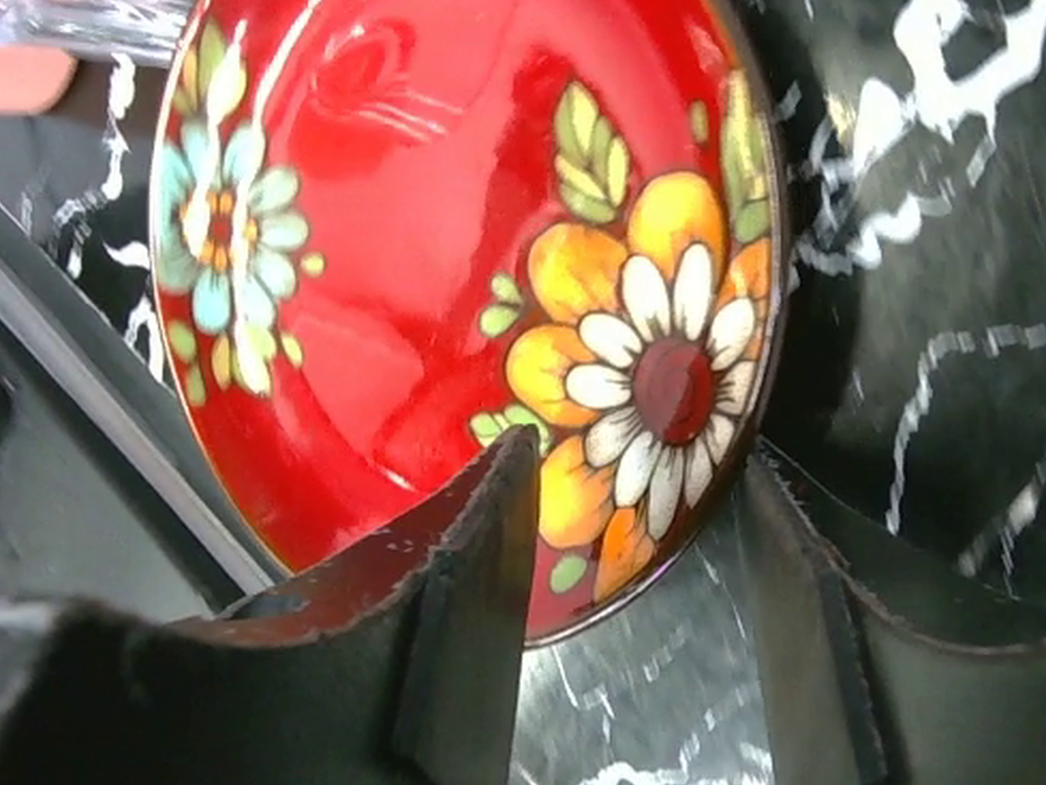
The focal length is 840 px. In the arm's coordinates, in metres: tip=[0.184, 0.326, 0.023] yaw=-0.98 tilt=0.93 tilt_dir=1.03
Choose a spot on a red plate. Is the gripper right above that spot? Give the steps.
Red plate: at (469, 172)
Going straight down, the gripper lands at: (635, 455)
Gap right in the image: about -0.035 m
Gap up in the image: about 0.052 m
Image right, in the arm's axes = (cos(yaw), sin(yaw)) = (cos(-0.98), sin(-0.98)) = (0.557, -0.830)
Image up, in the arm's axes = (-sin(yaw), cos(yaw)) = (0.830, 0.557)
Move = gap right * image right + gap up * image up = -0.035 * (0.557, -0.830) + 0.052 * (0.830, 0.557) = (0.024, 0.058) m
Target = tip + move = (0.184, 0.326) + (0.024, 0.058) = (0.208, 0.384) m
Length of the move = sqrt(0.024^2 + 0.058^2) = 0.063 m
Lined up (within 0.02 m)? 0.063 >= 0.02, so no
